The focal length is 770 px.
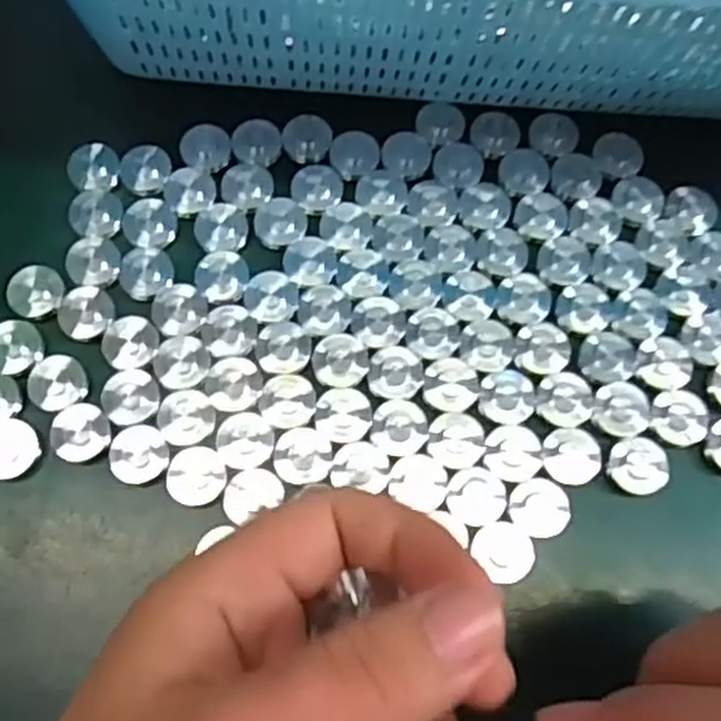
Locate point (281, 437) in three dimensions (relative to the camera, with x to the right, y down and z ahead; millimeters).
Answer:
(-21, 20, 206)

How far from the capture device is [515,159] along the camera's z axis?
23.6 cm

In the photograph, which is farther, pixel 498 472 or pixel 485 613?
pixel 498 472

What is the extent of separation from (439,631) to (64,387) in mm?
128

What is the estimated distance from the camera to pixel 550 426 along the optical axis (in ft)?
0.690

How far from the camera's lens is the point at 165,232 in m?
0.225

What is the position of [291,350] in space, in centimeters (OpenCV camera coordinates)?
(-1.9, -0.3, 21.4)

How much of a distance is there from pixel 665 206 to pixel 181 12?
150 mm

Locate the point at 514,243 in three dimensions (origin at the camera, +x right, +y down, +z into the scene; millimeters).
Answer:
(45, -34, 225)

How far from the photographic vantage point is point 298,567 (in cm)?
15.4

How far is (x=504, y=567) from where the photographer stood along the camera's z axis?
0.648 ft

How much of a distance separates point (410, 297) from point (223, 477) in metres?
0.072

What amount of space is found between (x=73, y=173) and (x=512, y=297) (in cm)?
13.4

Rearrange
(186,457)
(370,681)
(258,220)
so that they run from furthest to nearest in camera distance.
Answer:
(258,220) > (186,457) > (370,681)

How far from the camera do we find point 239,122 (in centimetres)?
23.5

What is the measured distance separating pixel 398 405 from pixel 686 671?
96mm

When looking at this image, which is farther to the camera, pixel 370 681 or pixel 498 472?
pixel 498 472

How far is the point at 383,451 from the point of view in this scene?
205 mm

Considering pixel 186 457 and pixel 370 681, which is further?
pixel 186 457

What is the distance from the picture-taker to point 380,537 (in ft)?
0.510

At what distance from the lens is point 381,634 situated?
12.6 centimetres

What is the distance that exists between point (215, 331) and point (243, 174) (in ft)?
0.162

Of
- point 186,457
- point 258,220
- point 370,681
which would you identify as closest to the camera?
point 370,681
